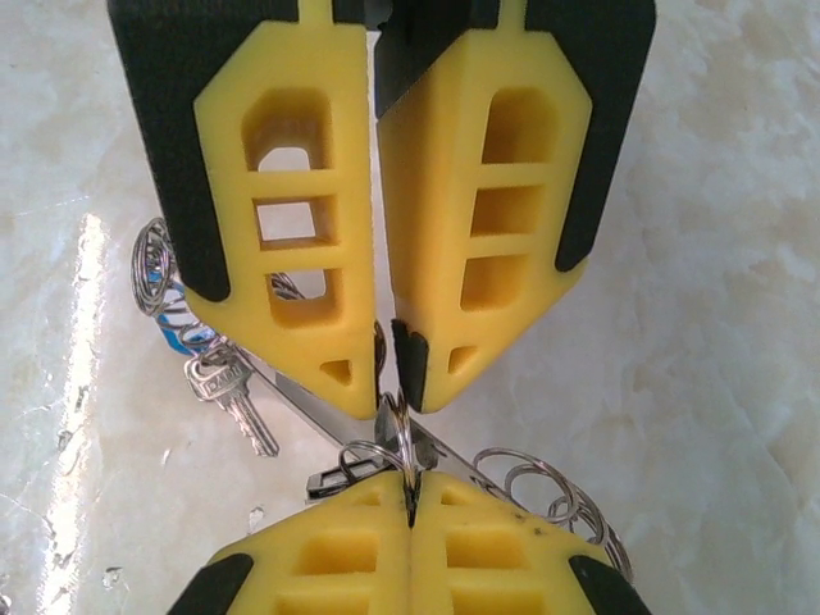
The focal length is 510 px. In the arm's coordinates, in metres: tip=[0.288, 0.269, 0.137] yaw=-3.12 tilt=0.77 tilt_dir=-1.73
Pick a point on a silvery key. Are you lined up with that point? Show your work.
Silvery key: pixel (233, 401)
Where the gripper would land if lowered vertically: (360, 485)
Offset right in the image: about -0.053 m
Offset up in the image: about 0.034 m
Image right, in the arm's axes = (cos(yaw), sin(yaw)) = (cos(-3.12), sin(-3.12)) = (-1.000, -0.022)
Image up, in the arm's axes = (-sin(yaw), cos(yaw)) = (0.022, -1.000)
Move = offset right * image right + offset up * image up = -0.053 * (-1.000, -0.022) + 0.034 * (0.022, -1.000) = (0.054, -0.033) m
New position = tip + move = (0.288, 0.269) + (0.054, -0.033) = (0.342, 0.236) m
Distance to move = sqrt(0.054^2 + (-0.033)^2) = 0.063 m
Lined up (within 0.02 m)? 0.063 >= 0.02, so no
